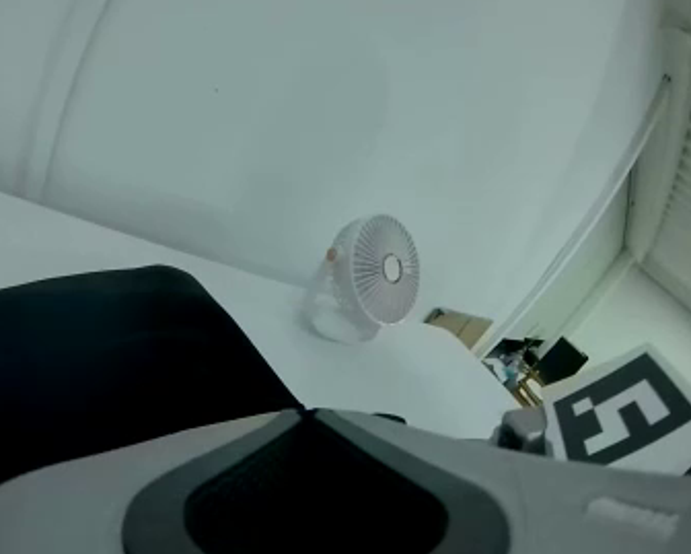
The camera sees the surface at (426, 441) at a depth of 8.6cm.
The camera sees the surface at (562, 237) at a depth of 141.0cm.
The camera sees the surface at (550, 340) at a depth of 358.8cm.
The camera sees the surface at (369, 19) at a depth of 38.6cm.
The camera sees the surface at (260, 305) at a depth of 39.8cm.
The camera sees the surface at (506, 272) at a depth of 122.4cm.
